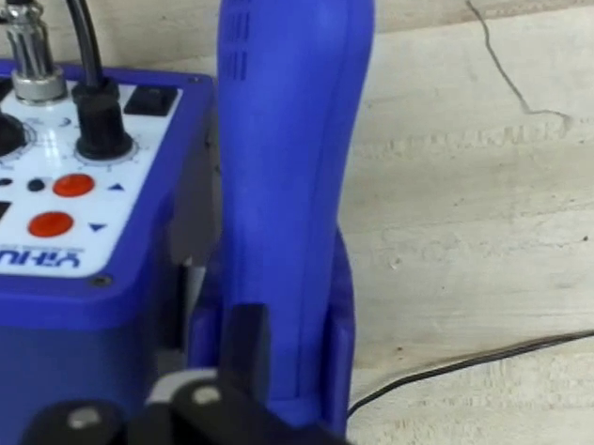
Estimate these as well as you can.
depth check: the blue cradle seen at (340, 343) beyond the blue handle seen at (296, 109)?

Yes

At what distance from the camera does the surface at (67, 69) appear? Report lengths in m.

0.27 metres

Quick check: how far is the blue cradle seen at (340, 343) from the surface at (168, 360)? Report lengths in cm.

6 centimetres

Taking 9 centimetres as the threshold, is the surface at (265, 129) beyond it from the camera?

Yes

